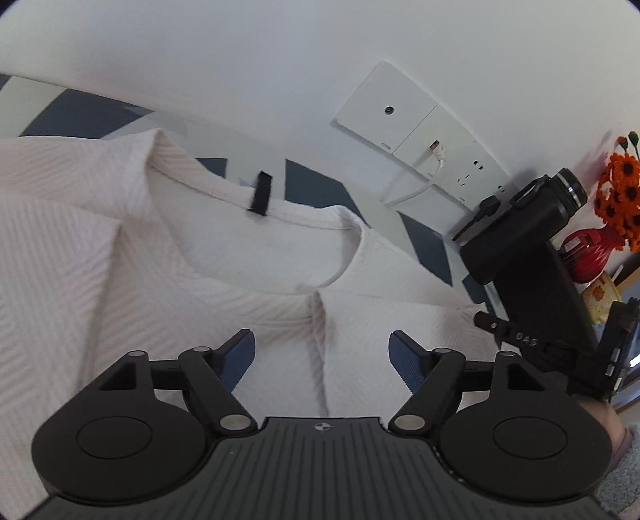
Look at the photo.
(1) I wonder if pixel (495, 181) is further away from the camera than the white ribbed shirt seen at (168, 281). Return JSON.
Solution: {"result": true}
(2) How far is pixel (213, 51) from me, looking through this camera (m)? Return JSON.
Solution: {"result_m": 0.219}
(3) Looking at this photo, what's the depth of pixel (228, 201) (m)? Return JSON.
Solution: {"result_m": 0.227}
